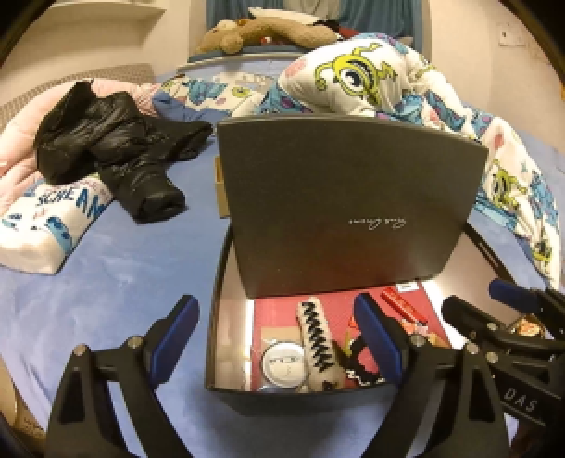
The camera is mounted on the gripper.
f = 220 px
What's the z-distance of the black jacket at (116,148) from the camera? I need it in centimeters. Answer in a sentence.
It's 41.0 cm away.
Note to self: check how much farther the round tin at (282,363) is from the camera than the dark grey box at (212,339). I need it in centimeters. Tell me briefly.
Around 8.3 cm, I think.
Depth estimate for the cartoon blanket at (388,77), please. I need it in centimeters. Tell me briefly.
40.6 cm from the camera.
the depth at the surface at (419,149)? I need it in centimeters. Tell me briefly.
Roughly 16.3 cm.
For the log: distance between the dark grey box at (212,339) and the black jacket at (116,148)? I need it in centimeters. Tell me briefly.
approx 55.1 cm
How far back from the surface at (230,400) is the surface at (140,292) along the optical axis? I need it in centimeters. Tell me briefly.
Roughly 16.5 cm.
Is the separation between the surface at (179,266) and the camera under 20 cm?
no
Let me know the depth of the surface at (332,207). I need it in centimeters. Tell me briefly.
Around 20.0 cm.
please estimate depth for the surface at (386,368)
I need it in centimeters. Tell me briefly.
Looks like 6.8 cm.
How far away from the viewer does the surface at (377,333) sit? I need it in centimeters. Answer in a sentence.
I'd estimate 8.1 cm.
